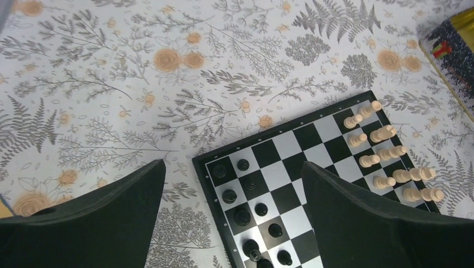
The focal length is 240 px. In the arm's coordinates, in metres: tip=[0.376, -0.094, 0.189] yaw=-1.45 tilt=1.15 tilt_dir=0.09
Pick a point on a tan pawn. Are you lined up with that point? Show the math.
Tan pawn: pixel (382, 182)
Going straight down, the gripper lands at: (225, 186)
Offset right in the image ≈ 0.204 m
Offset up in the image ≈ 0.005 m
Image right, in the arm's axes = (cos(yaw), sin(yaw)) = (cos(-1.45), sin(-1.45)) = (0.121, -0.993)
Image up, in the arm's axes = (-sin(yaw), cos(yaw)) = (0.993, 0.121)
Move = offset right * image right + offset up * image up = 0.204 * (0.121, -0.993) + 0.005 * (0.993, 0.121) = (0.030, -0.202) m
New position = tip + move = (0.376, -0.094) + (0.030, -0.202) = (0.406, -0.296) m
Length of the move = sqrt(0.030^2 + (-0.202)^2) = 0.204 m
Lined up (within 0.02 m)? 0.204 >= 0.02, so no
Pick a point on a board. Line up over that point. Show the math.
Board: pixel (308, 139)
Going straight down, the gripper lands at: (225, 186)
Offset right in the image ≈ 0.114 m
Offset up in the image ≈ 0.065 m
Image right, in the arm's axes = (cos(yaw), sin(yaw)) = (cos(-1.45), sin(-1.45)) = (0.121, -0.993)
Image up, in the arm's axes = (-sin(yaw), cos(yaw)) = (0.993, 0.121)
Move = offset right * image right + offset up * image up = 0.114 * (0.121, -0.993) + 0.065 * (0.993, 0.121) = (0.078, -0.105) m
New position = tip + move = (0.376, -0.094) + (0.078, -0.105) = (0.454, -0.199) m
Length of the move = sqrt(0.078^2 + (-0.105)^2) = 0.131 m
Already lined up (within 0.02 m)? 0.131 >= 0.02, so no
